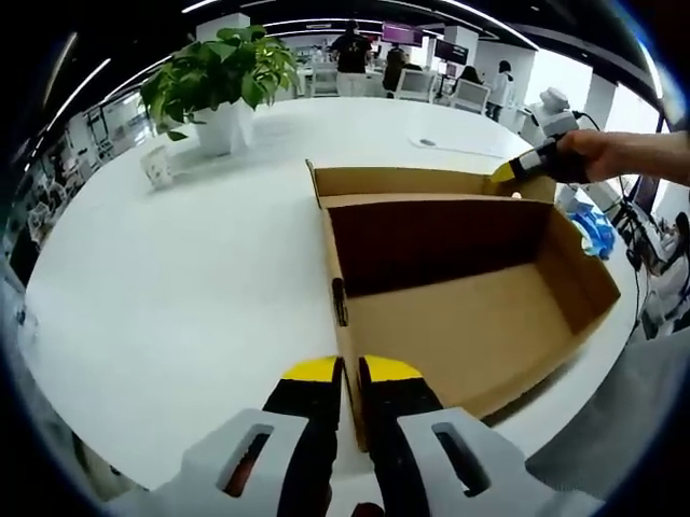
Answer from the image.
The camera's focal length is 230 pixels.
> Estimate how far from the lens the surface at <185, 281> is.
A: 10.7 centimeters
B: 21.2 centimeters
C: 42.0 centimeters
D: 83.0 centimeters
B
> Depth to the surface at <404, 173>, please.
A: 227.5 centimeters
B: 59.5 centimeters
C: 116.4 centimeters
D: 30.4 centimeters
D
> Let me know the depth of the surface at <417, 156>.
A: 8.9 centimeters
B: 19.4 centimeters
C: 42.4 centimeters
C
> Say whether the surface at <355, 98> sits closer to the lens than the surface at <464, 209> does.
A: No
B: Yes
A
> camera to the surface at <231, 341> distance pls
A: 17.6 centimeters
B: 7.5 centimeters
C: 26.9 centimeters
D: 11.5 centimeters
A
> What distance separates the surface at <443, 353> from the camera?
A: 16.6 centimeters
B: 27.1 centimeters
A
> How far does the surface at <464, 209> sit from the surface at <185, 281>?
A: 30.4 centimeters
B: 14.5 centimeters
A
